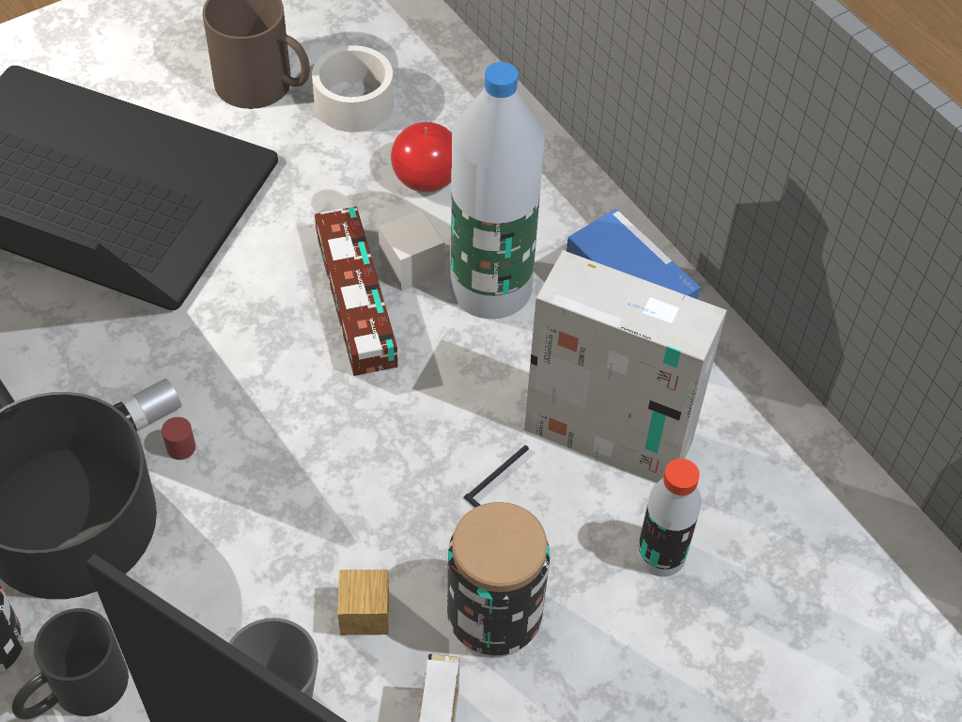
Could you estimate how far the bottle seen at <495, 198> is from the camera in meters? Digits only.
1.43
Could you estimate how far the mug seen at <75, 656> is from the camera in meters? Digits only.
1.35
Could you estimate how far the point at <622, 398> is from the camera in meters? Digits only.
1.39
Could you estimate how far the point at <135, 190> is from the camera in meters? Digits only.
1.66
